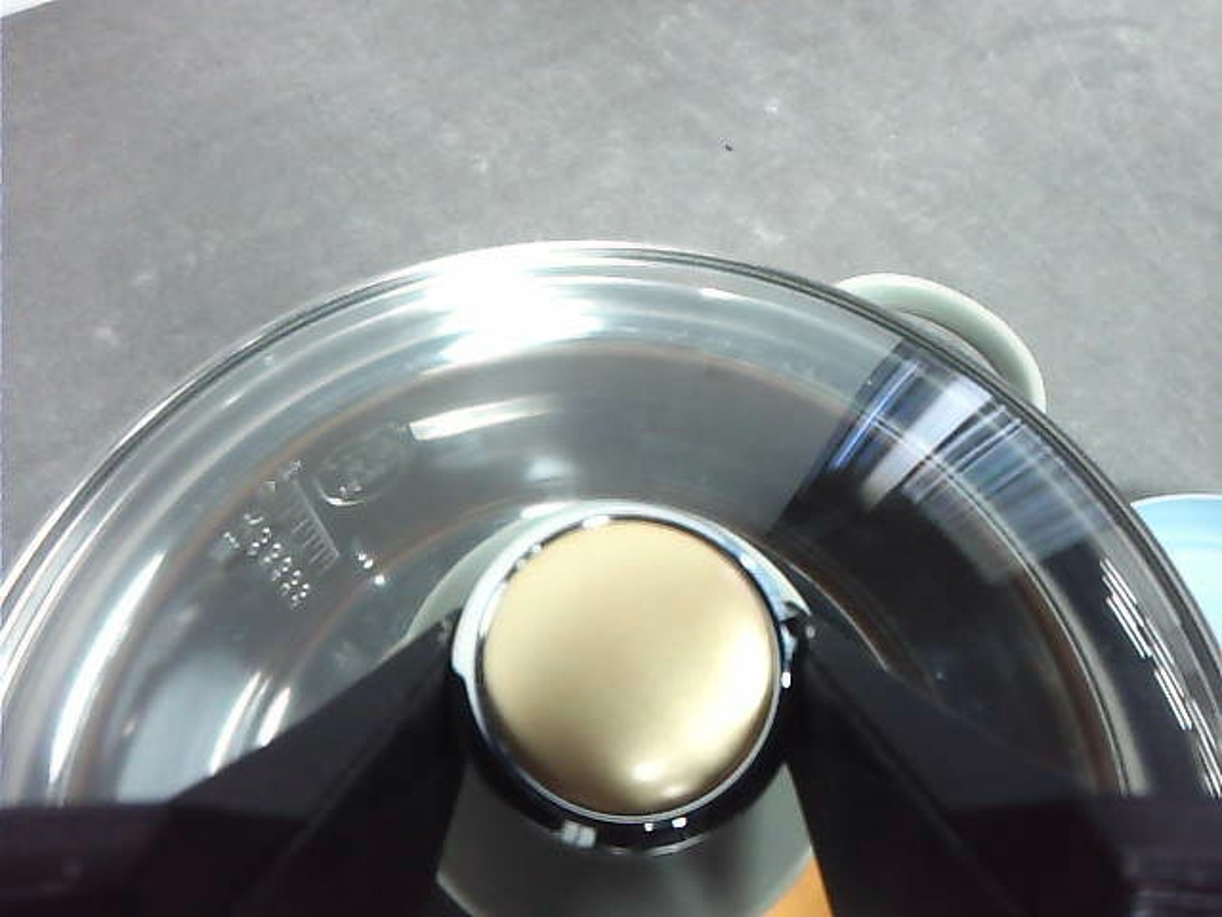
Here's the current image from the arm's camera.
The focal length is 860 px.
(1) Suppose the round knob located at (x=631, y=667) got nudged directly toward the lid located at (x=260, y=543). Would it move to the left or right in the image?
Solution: left
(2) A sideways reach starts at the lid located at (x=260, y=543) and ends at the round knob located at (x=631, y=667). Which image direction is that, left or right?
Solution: right
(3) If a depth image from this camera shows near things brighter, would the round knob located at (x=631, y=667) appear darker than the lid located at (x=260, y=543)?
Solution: no
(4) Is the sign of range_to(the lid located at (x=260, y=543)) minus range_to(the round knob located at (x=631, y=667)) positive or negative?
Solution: positive
